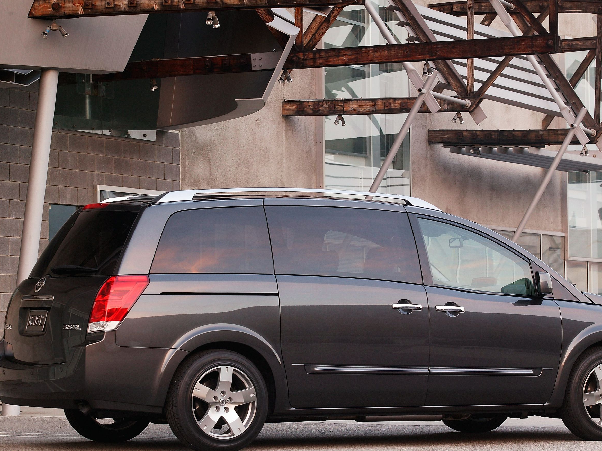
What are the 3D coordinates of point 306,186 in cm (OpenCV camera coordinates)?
(10, -66, 3553)

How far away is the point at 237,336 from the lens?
1466 centimetres

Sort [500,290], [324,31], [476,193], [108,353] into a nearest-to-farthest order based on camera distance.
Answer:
[108,353], [500,290], [324,31], [476,193]

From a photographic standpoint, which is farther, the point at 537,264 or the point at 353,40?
the point at 353,40

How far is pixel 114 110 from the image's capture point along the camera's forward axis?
28849 millimetres

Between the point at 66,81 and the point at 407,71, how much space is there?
5.77 meters

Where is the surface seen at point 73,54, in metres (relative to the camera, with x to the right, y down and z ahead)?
(-2.43, -1.83, 22.23)

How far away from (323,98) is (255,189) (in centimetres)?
1910

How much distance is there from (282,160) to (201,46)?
4.30 meters

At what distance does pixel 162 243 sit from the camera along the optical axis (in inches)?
581

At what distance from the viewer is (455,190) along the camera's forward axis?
1613 inches

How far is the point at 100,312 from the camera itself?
14067mm

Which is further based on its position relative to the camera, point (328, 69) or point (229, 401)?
point (328, 69)

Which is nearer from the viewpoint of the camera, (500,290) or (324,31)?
(500,290)

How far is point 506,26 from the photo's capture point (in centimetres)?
3407

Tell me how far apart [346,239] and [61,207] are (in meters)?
12.3

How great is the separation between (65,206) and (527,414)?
12097mm

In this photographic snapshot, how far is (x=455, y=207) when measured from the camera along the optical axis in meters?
41.0

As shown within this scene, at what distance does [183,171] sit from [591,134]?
28.3 ft

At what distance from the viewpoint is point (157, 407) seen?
561 inches

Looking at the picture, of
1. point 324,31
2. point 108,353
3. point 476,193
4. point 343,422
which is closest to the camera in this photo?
point 108,353

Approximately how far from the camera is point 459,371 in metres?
16.0

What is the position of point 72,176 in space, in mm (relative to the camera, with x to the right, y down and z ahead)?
(-3050, -660, 27787)
